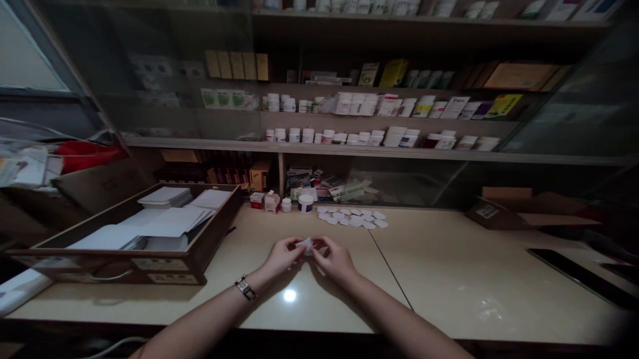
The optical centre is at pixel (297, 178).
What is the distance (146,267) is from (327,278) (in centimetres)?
35.9

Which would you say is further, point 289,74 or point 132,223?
point 289,74

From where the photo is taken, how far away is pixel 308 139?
20.26 inches

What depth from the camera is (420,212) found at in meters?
0.62

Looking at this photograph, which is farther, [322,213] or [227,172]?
[227,172]

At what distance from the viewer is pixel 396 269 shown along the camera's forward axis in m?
0.39

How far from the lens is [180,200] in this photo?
1.800 feet

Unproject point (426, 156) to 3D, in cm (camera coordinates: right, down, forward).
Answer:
(40.8, -9.1, 50.0)

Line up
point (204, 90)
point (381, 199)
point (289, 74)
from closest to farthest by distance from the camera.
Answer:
point (204, 90), point (289, 74), point (381, 199)

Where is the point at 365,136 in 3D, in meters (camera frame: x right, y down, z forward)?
(0.217, -0.176, 0.506)

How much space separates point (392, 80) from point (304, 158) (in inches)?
23.85

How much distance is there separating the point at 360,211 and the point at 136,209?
74.4 cm

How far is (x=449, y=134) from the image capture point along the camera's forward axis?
489mm

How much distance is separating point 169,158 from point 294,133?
0.52 m

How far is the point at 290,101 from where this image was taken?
0.49m

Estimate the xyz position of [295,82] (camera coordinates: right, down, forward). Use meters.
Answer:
(-0.007, -0.465, 0.576)

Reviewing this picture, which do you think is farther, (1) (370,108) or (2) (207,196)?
(2) (207,196)

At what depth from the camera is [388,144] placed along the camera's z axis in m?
0.52

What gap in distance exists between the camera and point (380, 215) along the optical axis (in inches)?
23.04

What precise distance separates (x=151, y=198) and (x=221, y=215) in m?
0.27

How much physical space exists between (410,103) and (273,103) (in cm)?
43.3

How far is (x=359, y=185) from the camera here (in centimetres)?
62.4

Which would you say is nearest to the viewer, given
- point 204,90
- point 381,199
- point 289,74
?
point 204,90
